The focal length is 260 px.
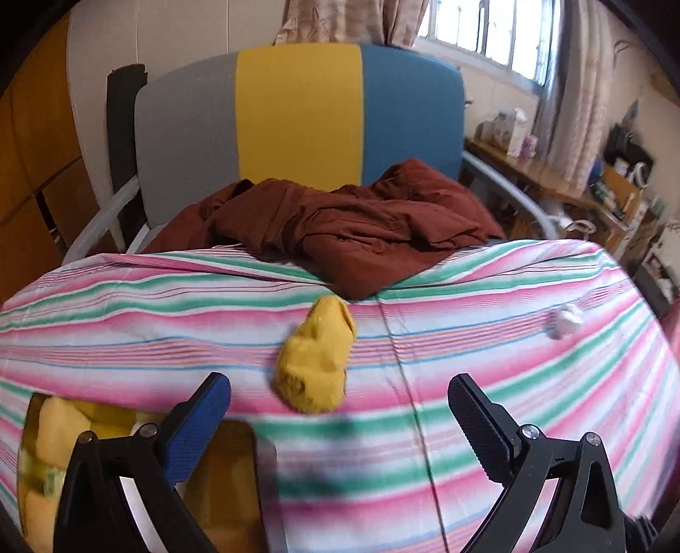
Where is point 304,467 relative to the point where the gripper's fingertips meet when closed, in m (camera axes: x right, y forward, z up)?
(-0.023, 0.024, -0.084)

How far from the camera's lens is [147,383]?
7.31 inches

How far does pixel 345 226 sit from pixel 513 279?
0.813 ft

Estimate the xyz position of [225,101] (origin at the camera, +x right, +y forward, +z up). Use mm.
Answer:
(-326, 545, 569)

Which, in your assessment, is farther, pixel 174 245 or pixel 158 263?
pixel 174 245

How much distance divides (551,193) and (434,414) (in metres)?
0.917

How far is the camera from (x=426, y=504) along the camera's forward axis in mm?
135

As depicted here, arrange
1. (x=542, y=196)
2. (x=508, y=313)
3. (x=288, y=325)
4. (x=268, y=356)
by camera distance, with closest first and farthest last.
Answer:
(x=268, y=356) → (x=288, y=325) → (x=508, y=313) → (x=542, y=196)

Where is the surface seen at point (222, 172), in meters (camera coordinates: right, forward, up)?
(-0.352, 0.673, 0.379)

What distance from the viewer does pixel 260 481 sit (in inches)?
4.39

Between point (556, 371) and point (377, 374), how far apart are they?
0.216 meters

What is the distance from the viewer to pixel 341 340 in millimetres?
174

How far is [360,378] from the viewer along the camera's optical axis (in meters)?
0.208

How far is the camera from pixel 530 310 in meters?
0.274

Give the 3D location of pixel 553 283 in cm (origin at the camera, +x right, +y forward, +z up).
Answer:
(34.4, 31.3, 2.3)

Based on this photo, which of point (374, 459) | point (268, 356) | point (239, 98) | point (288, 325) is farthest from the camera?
point (239, 98)

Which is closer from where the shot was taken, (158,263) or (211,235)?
(158,263)

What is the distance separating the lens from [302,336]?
0.552 ft

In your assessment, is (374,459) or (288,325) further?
(288,325)

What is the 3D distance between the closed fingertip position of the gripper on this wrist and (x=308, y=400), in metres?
0.048

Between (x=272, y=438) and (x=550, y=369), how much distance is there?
29.2 centimetres

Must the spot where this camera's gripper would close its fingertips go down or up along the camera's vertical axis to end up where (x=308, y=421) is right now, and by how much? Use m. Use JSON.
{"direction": "down", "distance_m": 0.057}

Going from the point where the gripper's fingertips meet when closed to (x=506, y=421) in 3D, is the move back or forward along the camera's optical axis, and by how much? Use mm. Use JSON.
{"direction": "back", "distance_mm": 63}

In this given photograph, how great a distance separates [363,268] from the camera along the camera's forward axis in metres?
0.251

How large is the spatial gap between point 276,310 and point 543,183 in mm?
973

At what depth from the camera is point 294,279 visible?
27.8 cm

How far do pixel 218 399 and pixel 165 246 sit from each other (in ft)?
1.711
